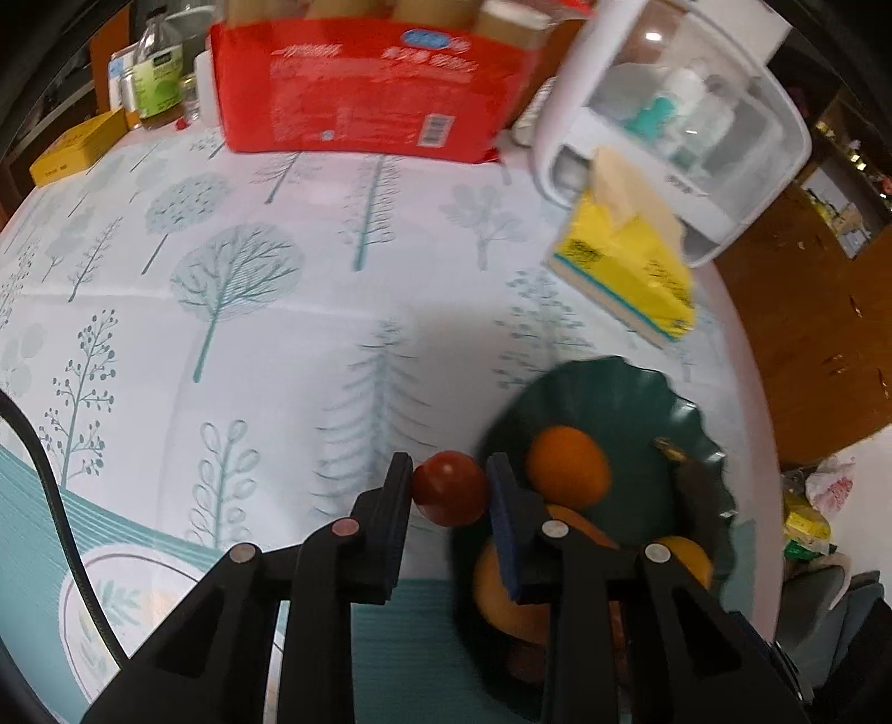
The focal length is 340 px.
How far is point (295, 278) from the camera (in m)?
0.201
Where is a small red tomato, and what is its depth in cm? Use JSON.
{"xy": [450, 488], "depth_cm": 10.6}
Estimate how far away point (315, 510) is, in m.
0.152
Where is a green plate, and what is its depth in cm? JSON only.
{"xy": [627, 405], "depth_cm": 21.2}
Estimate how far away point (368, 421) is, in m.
0.178
